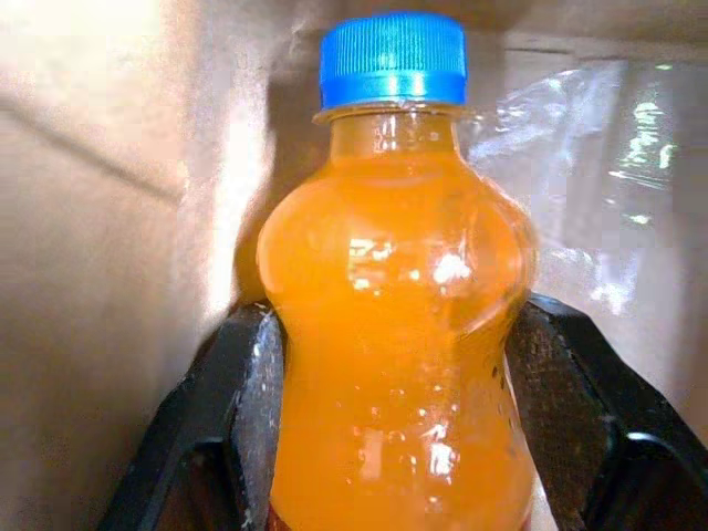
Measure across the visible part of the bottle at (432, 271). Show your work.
Real span ≈ 5.4 cm
Opposite edges: (259, 271), (533, 271)
Apparent span = 533 - 259 = 274 px
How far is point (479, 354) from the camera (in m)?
0.084
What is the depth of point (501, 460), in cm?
8.9
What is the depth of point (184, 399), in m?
0.066
